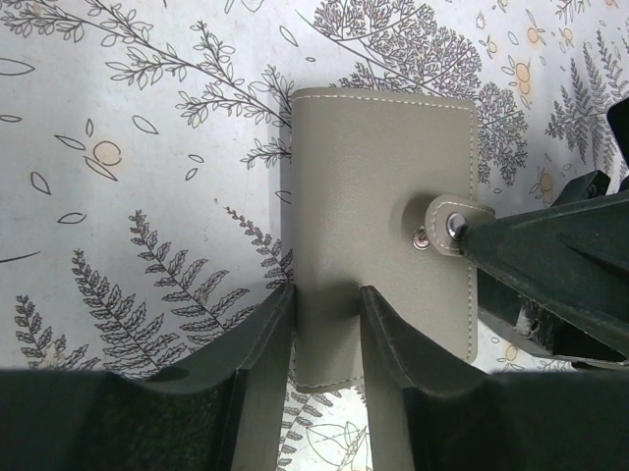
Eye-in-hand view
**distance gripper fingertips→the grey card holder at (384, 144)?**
About 5.6 cm straight-line.

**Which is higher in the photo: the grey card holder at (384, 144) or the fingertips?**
In the photo, the grey card holder at (384, 144) appears higher than the fingertips.

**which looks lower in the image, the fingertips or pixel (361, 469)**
In the image, pixel (361, 469) appears lower than the fingertips.

